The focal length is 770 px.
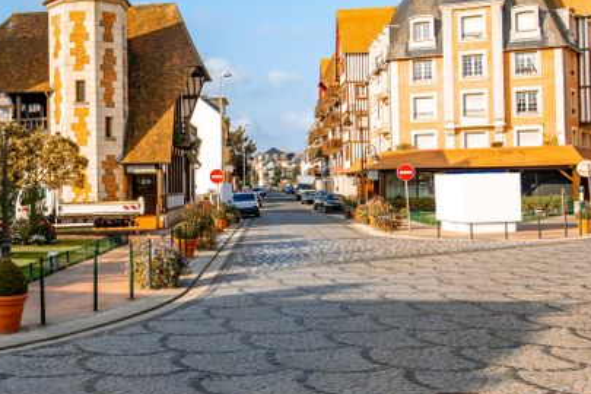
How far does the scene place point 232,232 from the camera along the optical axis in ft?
119

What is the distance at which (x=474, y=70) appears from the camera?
5231 centimetres

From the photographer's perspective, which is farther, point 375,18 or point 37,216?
point 375,18

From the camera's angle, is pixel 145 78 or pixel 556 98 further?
pixel 556 98

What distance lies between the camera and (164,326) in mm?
12756

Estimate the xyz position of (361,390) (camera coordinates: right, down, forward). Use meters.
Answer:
(0.66, 2.11, 8.73)

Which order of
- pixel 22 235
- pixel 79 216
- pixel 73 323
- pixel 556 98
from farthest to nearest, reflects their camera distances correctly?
pixel 556 98
pixel 79 216
pixel 22 235
pixel 73 323

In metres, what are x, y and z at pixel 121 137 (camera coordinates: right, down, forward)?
(-8.21, -2.80, 35.67)

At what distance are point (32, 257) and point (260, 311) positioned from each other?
32.5 ft

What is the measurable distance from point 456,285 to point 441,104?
118ft

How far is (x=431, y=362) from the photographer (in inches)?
403

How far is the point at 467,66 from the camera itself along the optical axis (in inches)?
2065

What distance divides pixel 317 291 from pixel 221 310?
2935mm

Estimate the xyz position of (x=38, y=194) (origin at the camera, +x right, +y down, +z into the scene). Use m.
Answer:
(-9.33, -0.08, 26.89)

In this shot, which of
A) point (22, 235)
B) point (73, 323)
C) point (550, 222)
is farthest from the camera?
point (550, 222)

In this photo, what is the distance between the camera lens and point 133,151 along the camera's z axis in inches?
1401

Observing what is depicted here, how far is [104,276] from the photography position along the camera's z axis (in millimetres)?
18531

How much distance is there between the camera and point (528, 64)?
51.7 m

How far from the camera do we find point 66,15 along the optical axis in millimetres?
34904

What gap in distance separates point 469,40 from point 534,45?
3746 millimetres

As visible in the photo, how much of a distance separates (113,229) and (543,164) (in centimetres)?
2726

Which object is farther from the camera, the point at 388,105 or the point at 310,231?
the point at 388,105

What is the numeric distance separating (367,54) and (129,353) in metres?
60.7
